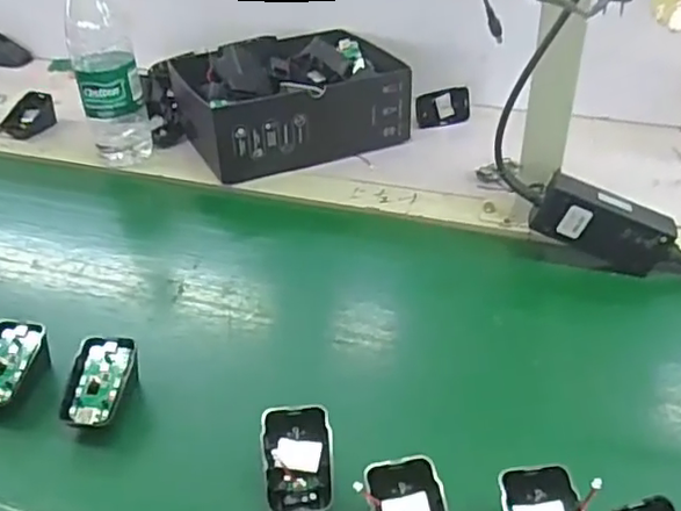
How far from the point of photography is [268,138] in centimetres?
75.2

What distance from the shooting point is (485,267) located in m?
0.67

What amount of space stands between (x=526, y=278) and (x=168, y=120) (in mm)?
482

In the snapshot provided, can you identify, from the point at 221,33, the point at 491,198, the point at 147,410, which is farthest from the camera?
the point at 221,33

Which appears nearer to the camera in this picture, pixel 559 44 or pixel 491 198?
pixel 559 44

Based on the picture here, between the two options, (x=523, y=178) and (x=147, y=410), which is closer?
(x=147, y=410)

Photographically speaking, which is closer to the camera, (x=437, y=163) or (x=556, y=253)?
(x=556, y=253)

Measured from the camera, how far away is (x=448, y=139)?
83.6 centimetres

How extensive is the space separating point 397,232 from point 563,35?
0.23 metres

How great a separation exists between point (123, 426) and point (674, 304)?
49.6cm

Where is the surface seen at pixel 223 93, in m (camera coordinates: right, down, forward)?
(-0.130, -0.180, 0.763)

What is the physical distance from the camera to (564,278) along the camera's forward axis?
2.164 feet

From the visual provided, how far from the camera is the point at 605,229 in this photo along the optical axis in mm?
600

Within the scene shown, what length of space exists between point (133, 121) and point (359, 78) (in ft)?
0.89

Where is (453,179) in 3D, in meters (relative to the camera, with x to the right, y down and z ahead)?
(0.122, -0.083, 0.751)

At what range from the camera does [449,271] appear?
26.51 inches

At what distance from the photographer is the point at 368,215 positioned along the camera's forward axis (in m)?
0.71

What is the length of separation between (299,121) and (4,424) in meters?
0.42

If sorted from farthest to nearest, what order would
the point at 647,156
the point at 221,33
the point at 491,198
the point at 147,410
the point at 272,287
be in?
the point at 221,33
the point at 647,156
the point at 491,198
the point at 272,287
the point at 147,410

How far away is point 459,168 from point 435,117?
146mm

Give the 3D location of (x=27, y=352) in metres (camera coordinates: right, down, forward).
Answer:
(-0.243, 0.075, 0.531)

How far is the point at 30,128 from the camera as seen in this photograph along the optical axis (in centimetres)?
88.8

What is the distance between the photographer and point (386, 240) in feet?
2.24
